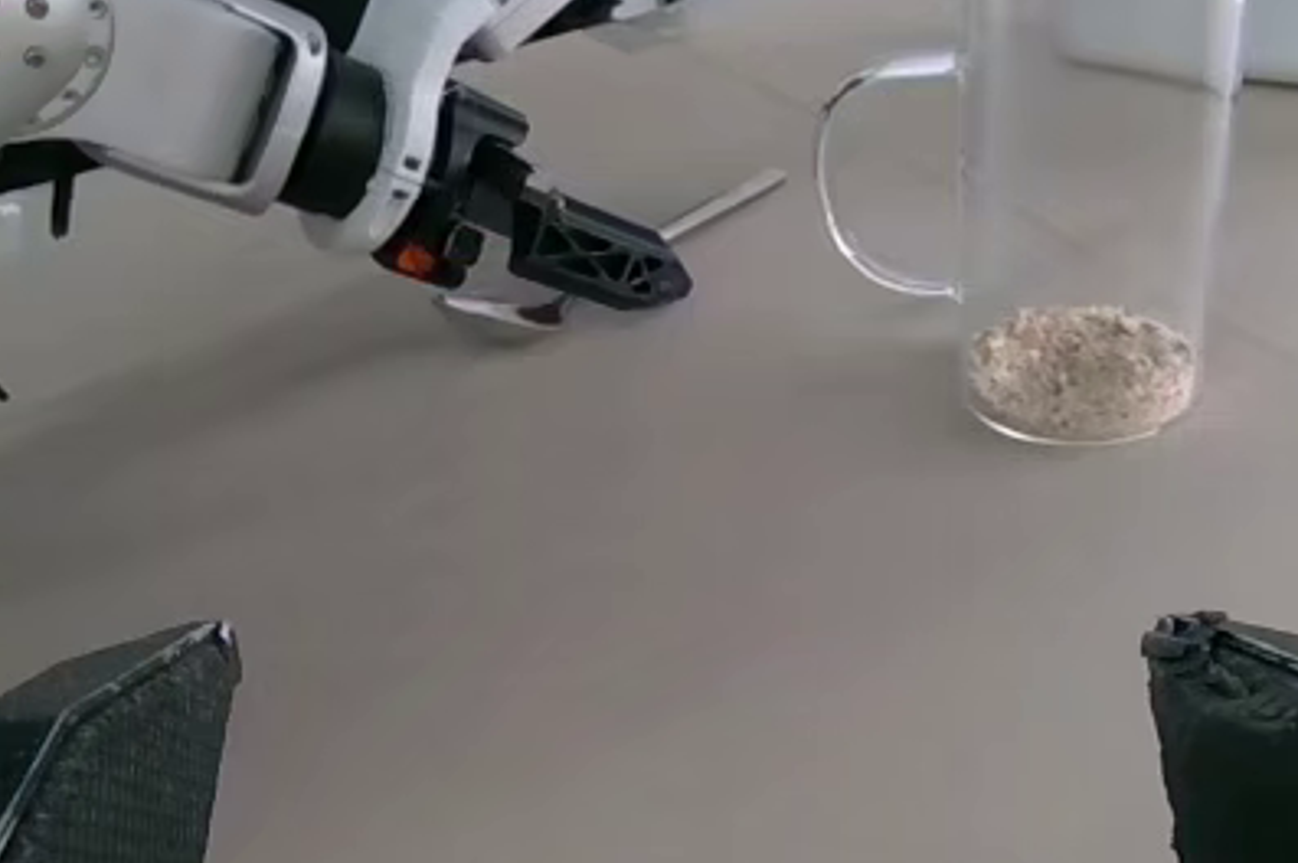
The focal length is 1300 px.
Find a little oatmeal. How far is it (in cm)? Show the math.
Position in the image: (1080, 367)
Edge pixels: (966, 374), (1195, 374)
Size in the image = 1195 - 966 = 229 px
True size: about 5.2 cm
Distance from the camera = focal length * true size / size in the image = 1300 * 5.2 / 229 = 29.5 cm
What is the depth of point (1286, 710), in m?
0.079
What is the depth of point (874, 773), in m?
0.224
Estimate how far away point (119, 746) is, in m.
0.077
